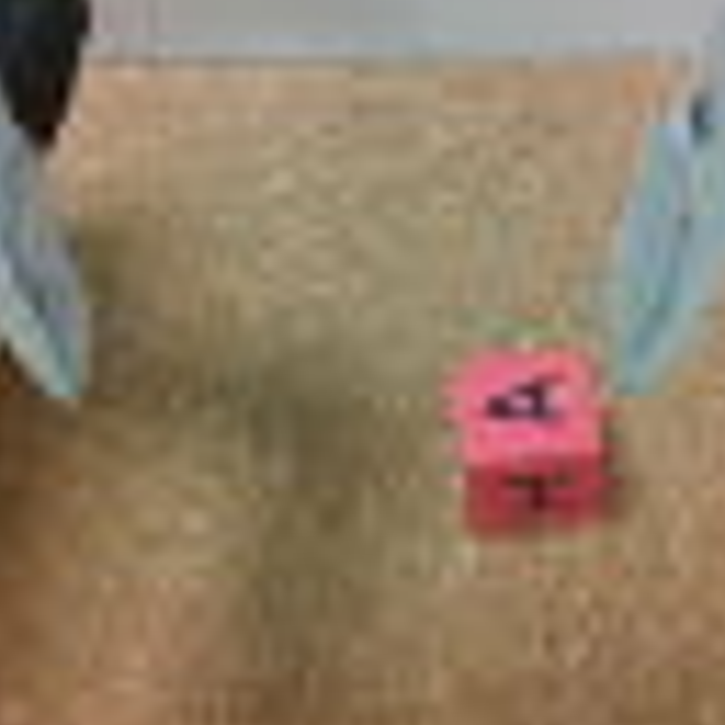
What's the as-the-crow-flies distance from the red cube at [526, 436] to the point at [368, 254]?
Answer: 4.4 inches
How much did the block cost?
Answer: The photo can't tell me what it cost.
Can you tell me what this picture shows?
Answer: A pinkish-red cube with dark letters on its faces sits on a speckled tan surface between two pale gripper fingers.
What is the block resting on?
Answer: It is resting on a speckled tan, cork-like surface.
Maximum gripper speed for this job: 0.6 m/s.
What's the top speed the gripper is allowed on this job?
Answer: 0.6 m/s
